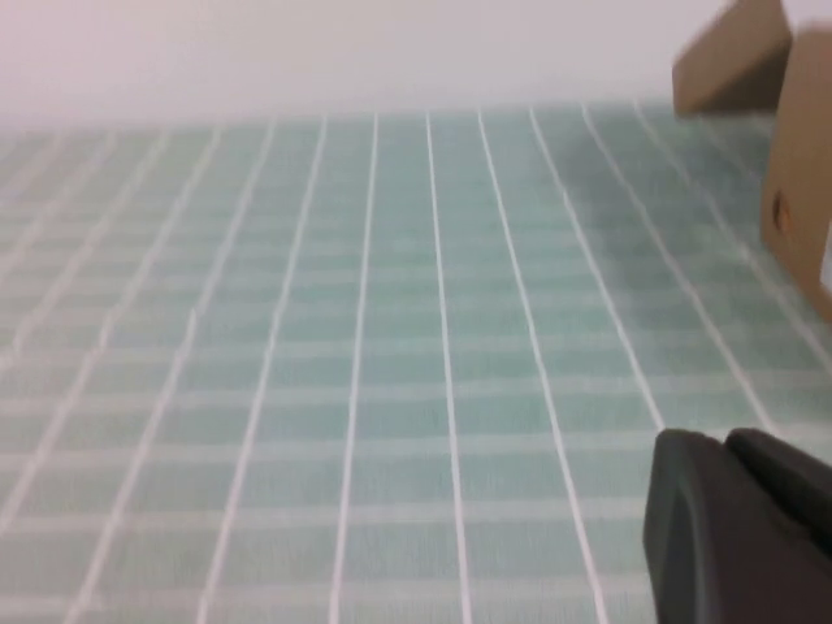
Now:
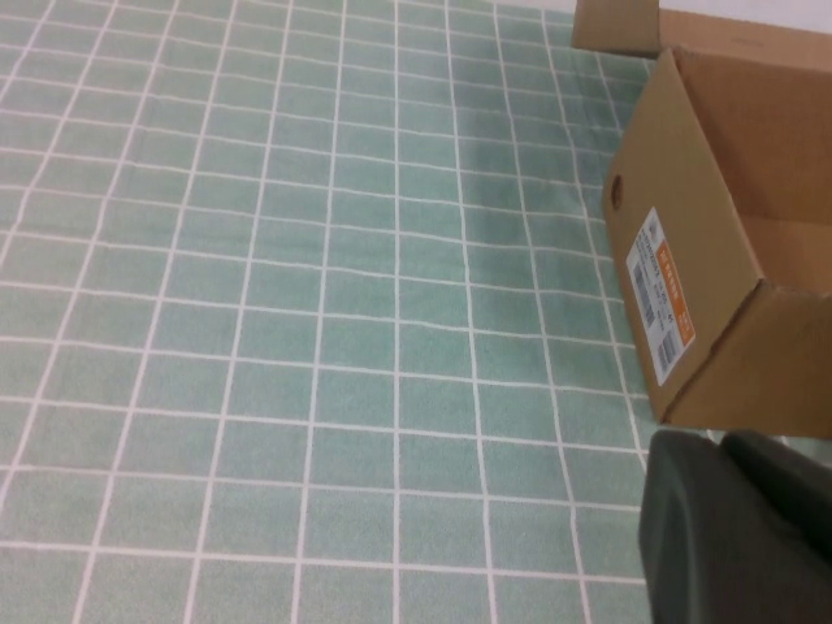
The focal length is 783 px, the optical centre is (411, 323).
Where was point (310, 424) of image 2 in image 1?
[454, 501]
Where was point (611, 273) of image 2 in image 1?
[800, 300]
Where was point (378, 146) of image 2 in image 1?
[487, 229]
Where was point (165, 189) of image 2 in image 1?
[260, 292]
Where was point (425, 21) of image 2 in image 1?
[514, 130]
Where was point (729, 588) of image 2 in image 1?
on the gripper
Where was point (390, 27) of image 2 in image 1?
[479, 140]
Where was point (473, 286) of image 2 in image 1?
[630, 334]
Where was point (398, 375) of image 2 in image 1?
[558, 434]
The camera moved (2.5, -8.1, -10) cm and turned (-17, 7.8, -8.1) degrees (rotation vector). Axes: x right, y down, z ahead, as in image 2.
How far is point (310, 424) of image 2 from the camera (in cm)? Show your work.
In image 1: (454, 501)
Lens distortion: small
With the camera's turn undone = (454, 501) rotated by (17, -7.8, 8.1) degrees = (338, 263)
Disparity in y = 263 - 424 = -161 px
Pixels from centre = 263 - 323 = -60 px
Depth = (focal length · move down - pixels from centre · move ahead) / disparity = (783 · (-8.1) - (-60) · (-10)) / (-161) = (-6342.3 - 600) / (-161) = -6942.3 / (-161) = 43.1 cm
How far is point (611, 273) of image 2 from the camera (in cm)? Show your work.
In image 1: (800, 300)
Lens distortion: small
With the camera's turn undone = (800, 300) rotated by (17, -7.8, 8.1) degrees = (704, 116)
Disparity in y = 116 - 273 = -157 px
Pixels from centre = 116 - 323 = -207 px
Depth = (focal length · move down - pixels from centre · move ahead) / disparity = (783 · (-8.1) - (-207) · (-10)) / (-157) = (-6342.3 - 2070) / (-157) = -8412.3 / (-157) = 53.6 cm
